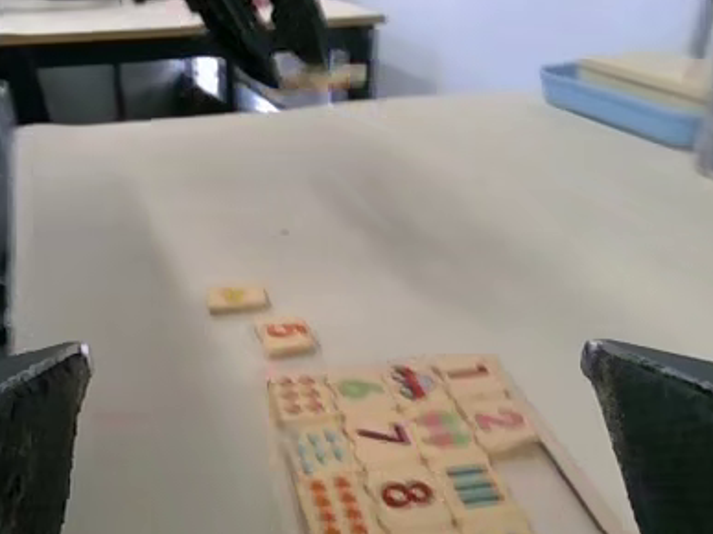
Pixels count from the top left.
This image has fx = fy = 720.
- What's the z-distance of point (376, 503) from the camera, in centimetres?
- around 27.7 centimetres
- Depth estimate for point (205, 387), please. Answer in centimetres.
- around 34.7 centimetres
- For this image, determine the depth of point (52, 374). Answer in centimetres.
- around 8.4 centimetres
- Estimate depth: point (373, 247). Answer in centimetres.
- around 50.3 centimetres
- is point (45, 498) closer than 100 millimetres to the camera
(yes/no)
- yes
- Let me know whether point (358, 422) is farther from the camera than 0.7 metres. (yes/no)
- no
